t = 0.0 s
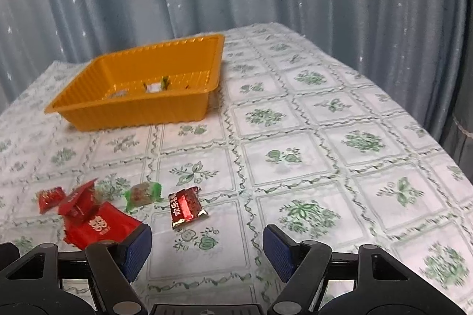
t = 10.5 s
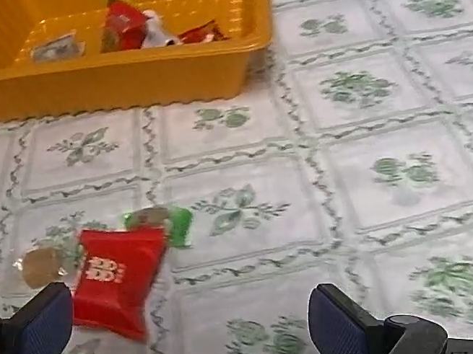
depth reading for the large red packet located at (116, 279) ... 10.2 inches
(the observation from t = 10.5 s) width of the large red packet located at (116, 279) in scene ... 1.5 inches
